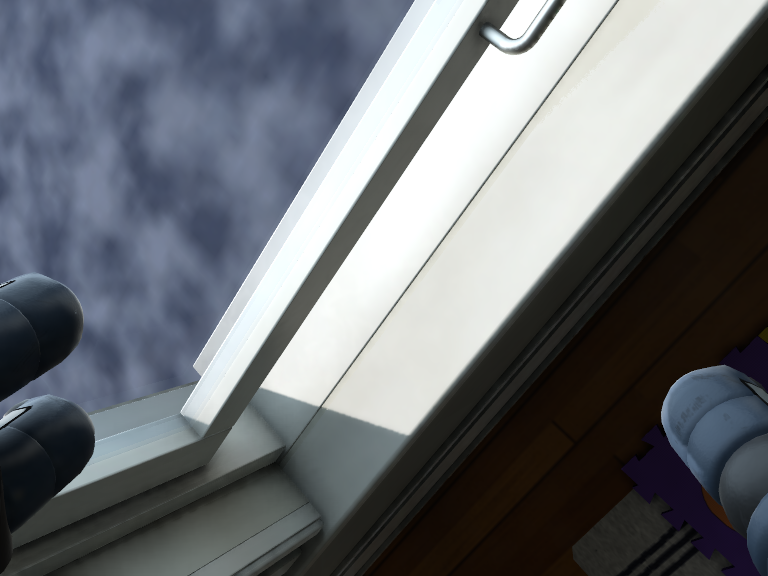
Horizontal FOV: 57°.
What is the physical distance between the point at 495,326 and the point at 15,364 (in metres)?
0.527

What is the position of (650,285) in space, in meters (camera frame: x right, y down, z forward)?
(0.439, -0.004, 1.171)

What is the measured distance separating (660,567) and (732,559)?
11.9 centimetres

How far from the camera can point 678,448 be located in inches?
4.76

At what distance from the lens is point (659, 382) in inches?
46.43

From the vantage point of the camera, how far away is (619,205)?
834mm

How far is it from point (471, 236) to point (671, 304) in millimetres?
677

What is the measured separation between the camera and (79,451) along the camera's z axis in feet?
0.398

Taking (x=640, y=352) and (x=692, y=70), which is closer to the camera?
(x=692, y=70)

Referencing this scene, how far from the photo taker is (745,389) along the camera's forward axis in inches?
4.59

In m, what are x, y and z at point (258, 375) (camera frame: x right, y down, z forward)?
(-0.104, 0.072, 0.588)

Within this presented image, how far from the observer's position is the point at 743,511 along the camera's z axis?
4.02 inches

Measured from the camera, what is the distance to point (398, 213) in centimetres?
64.2

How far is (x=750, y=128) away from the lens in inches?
41.77

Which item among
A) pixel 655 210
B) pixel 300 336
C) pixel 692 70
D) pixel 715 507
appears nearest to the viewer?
pixel 692 70

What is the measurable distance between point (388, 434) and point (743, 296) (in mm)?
713

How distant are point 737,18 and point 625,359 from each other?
2.589 ft

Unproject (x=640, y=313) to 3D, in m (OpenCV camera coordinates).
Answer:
(0.427, 0.042, 1.184)

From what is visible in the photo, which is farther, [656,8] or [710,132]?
[710,132]

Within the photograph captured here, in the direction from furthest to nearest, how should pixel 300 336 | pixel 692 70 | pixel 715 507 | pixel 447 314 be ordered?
pixel 715 507
pixel 300 336
pixel 447 314
pixel 692 70

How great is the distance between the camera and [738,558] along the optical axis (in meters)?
1.133

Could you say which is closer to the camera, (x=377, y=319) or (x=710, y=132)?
(x=377, y=319)

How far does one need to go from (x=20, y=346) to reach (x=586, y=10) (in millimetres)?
533
